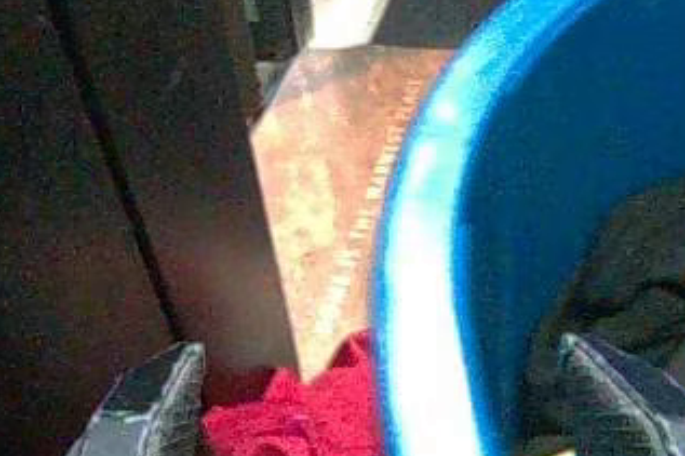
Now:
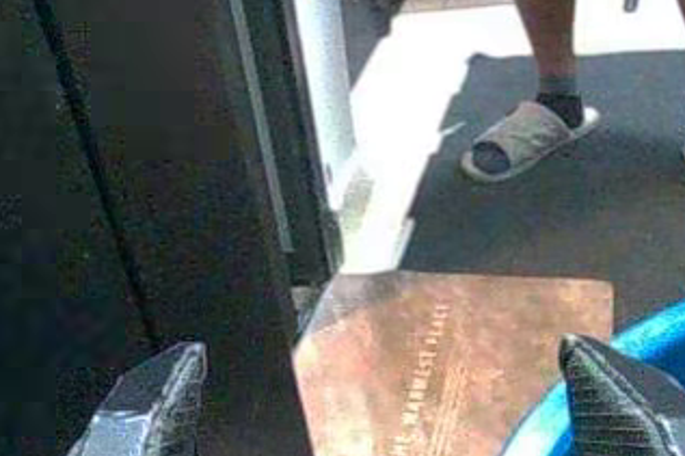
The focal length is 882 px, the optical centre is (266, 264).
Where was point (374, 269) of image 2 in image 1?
[345, 43]
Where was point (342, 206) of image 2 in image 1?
out of view
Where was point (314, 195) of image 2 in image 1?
out of view
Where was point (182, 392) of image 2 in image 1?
on the gripper
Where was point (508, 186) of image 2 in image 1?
out of view
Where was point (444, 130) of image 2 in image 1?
out of view
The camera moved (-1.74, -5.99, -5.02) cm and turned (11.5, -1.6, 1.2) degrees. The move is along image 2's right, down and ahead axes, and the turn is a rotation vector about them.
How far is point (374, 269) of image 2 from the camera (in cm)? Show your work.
In image 1: (345, 43)
Lens distortion: small
With the camera's turn undone = (345, 43) rotated by (-11.5, 1.6, -1.2) degrees = (365, 222)
Parallax in y = 222 - 269 = -47 px
Pixels from centre = 222 - 264 = -42 px
Depth = (focal length * move down - pixels from centre * move ahead) / parallax = (882 * (-5.99) - (-42) * (-5.02)) / (-47) = (-5283.18 - 210.84) / (-47) = -5494.02 / (-47) = 116.9 cm
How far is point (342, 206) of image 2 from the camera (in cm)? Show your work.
In image 1: out of view, so can't triangulate
Depth ≈ 120.1 cm
